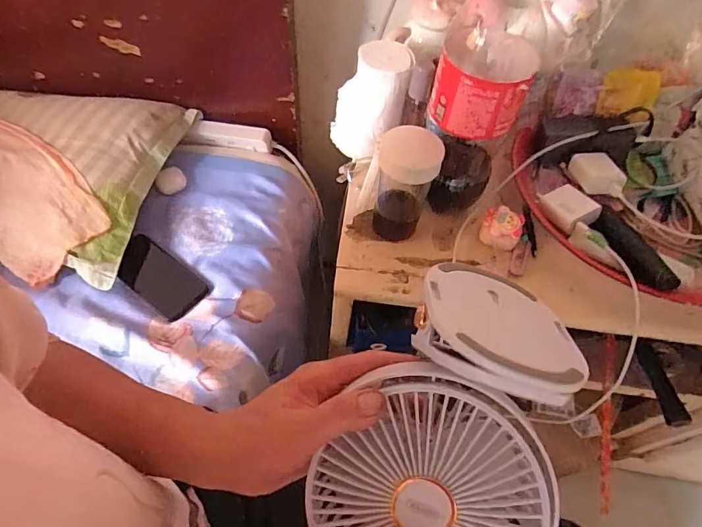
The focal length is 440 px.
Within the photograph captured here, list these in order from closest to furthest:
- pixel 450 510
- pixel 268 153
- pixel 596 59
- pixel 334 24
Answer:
pixel 450 510 < pixel 596 59 < pixel 334 24 < pixel 268 153

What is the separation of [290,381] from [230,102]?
61.0cm

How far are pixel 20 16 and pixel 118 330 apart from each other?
48.8 centimetres

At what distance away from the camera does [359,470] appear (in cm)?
27.7

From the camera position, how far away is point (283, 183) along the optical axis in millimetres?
780

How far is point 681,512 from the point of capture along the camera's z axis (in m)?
1.008

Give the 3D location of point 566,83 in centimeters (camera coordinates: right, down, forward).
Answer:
(30.7, -25.7, 62.8)

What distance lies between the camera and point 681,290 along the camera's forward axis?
1.707ft

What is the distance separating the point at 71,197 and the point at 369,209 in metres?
0.435

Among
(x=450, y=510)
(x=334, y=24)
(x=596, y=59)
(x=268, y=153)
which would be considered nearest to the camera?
(x=450, y=510)

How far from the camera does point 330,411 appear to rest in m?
0.271

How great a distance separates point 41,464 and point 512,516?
25.4 cm

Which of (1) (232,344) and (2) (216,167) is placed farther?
(2) (216,167)

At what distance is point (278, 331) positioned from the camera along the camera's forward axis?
700 mm

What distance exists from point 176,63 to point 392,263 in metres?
0.481

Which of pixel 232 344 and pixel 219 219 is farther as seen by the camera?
pixel 219 219

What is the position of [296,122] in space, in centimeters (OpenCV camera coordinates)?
(-10.0, -25.6, 80.0)

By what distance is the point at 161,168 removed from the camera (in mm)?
741

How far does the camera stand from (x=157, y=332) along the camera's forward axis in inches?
24.53

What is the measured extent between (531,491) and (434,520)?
60 millimetres

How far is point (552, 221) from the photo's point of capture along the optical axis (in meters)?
0.592

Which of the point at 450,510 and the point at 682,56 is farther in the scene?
the point at 682,56

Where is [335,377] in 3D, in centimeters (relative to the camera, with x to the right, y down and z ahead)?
(-1.1, 8.0, 30.6)
